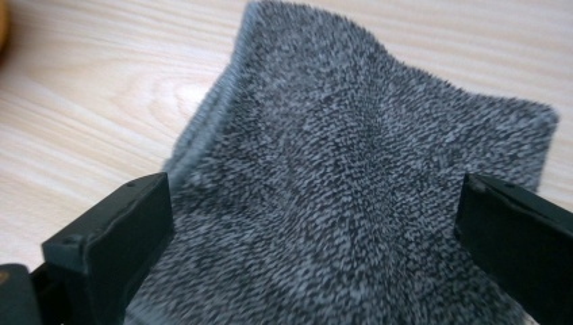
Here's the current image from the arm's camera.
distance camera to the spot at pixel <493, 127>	10.8 centimeters
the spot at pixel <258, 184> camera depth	10.2 centimeters
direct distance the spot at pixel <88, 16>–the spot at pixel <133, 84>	6.8 centimeters
